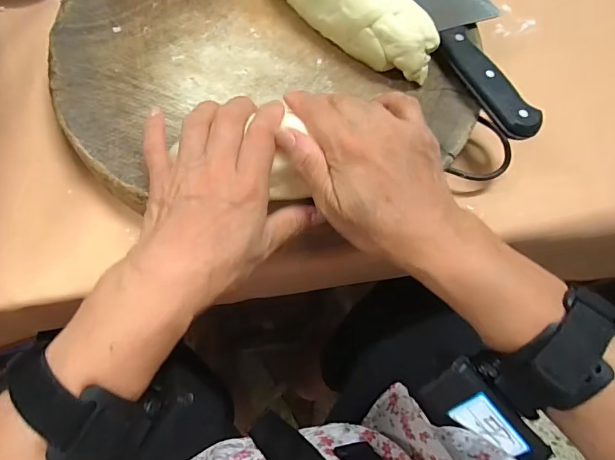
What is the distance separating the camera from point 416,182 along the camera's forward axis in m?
0.246

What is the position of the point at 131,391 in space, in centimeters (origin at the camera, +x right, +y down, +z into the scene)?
(-8.7, 8.0, 20.3)

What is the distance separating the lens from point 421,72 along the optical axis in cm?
33.3

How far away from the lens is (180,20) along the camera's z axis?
34.7cm

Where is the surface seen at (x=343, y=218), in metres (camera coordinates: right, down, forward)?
(0.020, -0.007, 0.246)

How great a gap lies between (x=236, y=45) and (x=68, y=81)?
137mm

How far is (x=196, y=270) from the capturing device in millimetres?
220

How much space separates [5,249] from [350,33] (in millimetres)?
312

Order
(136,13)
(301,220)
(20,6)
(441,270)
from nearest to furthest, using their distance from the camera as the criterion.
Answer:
(441,270), (301,220), (136,13), (20,6)

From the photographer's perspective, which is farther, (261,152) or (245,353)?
(245,353)

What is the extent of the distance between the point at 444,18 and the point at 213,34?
0.663 ft

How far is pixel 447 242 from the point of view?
0.240 m

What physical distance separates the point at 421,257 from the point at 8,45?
40.0cm

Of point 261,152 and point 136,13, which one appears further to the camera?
point 136,13

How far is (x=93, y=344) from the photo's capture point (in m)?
0.195

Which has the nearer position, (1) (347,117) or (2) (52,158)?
(1) (347,117)

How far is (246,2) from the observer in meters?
0.360

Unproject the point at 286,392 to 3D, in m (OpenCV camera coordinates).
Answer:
(-0.048, 0.360, 0.939)

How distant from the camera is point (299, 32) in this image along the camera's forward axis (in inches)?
13.90

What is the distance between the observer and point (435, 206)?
24.6 centimetres

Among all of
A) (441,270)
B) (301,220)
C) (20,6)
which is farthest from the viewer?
(20,6)

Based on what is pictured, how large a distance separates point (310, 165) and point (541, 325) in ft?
0.488

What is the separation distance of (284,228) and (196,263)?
0.064m
